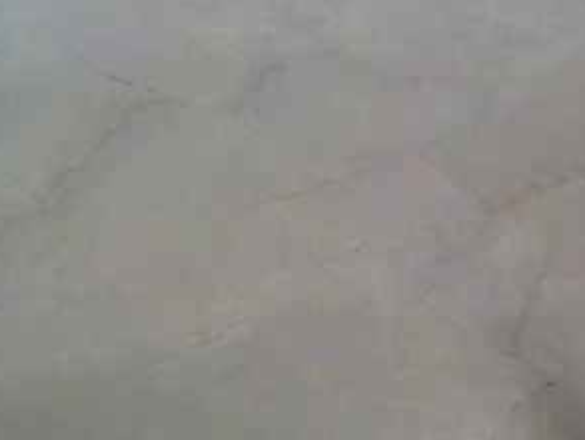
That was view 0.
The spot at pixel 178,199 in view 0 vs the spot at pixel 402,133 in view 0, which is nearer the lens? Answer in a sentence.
For the spot at pixel 178,199 in view 0 versus the spot at pixel 402,133 in view 0, closer to the camera is the spot at pixel 178,199 in view 0.
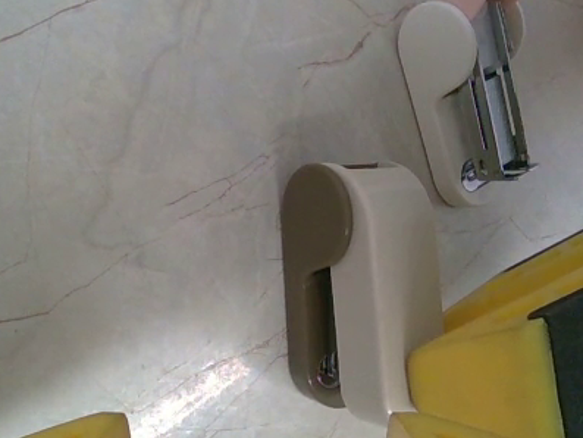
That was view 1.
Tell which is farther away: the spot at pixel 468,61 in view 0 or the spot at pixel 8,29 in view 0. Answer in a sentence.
Between the spot at pixel 468,61 in view 0 and the spot at pixel 8,29 in view 0, the greater distance from the camera belongs to the spot at pixel 468,61 in view 0.
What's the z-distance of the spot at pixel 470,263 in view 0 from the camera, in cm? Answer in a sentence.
The spot at pixel 470,263 in view 0 is at a depth of 30.9 centimeters.
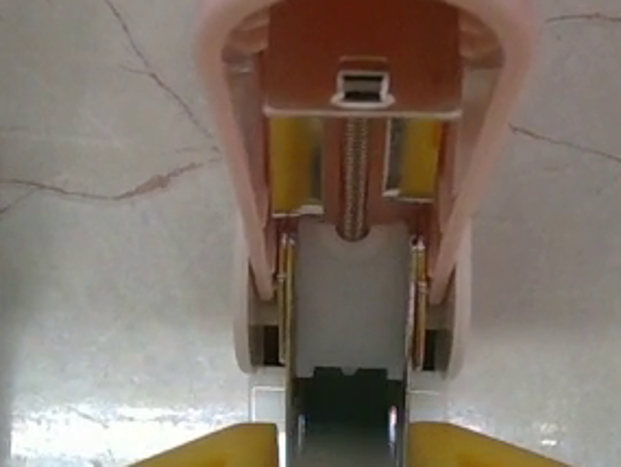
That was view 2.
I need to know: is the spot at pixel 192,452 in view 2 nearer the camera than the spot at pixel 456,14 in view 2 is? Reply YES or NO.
NO
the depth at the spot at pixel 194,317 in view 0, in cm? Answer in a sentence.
From where the picture was taken, the spot at pixel 194,317 in view 0 is about 26.5 centimeters away.
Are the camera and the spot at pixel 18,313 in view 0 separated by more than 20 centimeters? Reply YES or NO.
YES
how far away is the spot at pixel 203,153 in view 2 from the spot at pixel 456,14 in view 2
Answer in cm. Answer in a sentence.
The distance separating the spot at pixel 456,14 in view 2 and the spot at pixel 203,153 in view 2 is roughly 7.0 centimeters.
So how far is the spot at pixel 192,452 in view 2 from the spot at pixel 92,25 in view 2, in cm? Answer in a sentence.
Measured point to point, the spot at pixel 192,452 in view 2 and the spot at pixel 92,25 in view 2 are 6.1 centimeters apart.
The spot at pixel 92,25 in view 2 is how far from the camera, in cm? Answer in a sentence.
The distance between the lens and the spot at pixel 92,25 in view 2 is 11.5 centimeters.
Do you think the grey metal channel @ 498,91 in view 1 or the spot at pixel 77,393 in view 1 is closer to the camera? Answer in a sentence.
Checking the grey metal channel @ 498,91 in view 1 against the spot at pixel 77,393 in view 1, the one with less depth is the spot at pixel 77,393 in view 1.
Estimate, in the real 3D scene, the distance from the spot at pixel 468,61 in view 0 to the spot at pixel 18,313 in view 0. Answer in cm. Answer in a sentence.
The vector from the spot at pixel 468,61 in view 0 to the spot at pixel 18,313 in view 0 has a length of 23.9 centimeters.
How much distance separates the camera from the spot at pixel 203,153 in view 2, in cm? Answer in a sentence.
From the lens, the spot at pixel 203,153 in view 2 is about 11.9 centimeters away.
